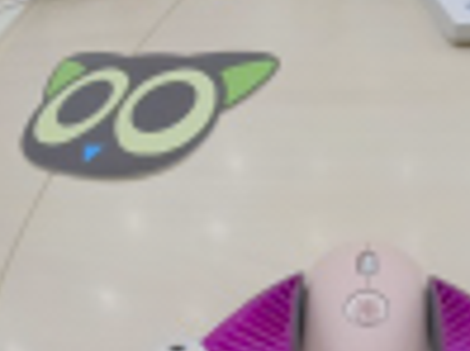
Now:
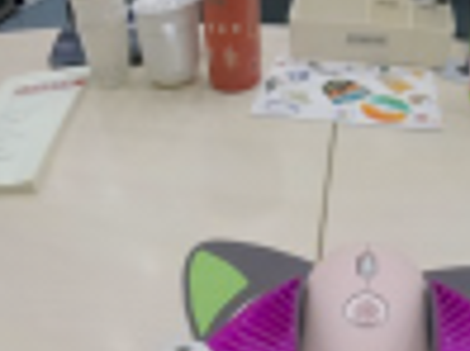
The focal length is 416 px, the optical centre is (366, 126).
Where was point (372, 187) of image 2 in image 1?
[190, 19]
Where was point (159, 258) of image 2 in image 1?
[43, 69]
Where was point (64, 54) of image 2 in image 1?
out of view
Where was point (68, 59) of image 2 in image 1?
out of view
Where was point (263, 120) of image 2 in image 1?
out of view
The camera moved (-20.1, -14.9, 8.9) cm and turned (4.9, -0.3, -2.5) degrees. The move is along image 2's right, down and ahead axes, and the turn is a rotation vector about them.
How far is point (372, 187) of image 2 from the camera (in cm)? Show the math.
In image 1: (190, 19)
Lens distortion: too large to triangulate
Estimated depth ≈ 36.1 cm
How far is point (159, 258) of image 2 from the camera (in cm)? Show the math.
In image 1: (43, 69)
Lens distortion: too large to triangulate
Estimated depth ≈ 27.3 cm
